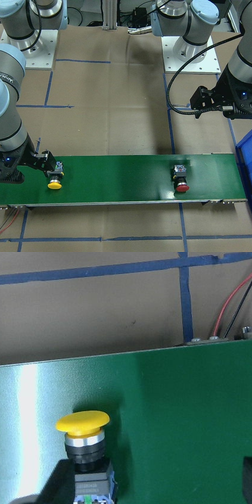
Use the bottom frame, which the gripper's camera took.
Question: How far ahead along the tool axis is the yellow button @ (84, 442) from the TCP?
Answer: 4.1 cm

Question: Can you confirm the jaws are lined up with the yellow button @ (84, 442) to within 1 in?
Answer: no

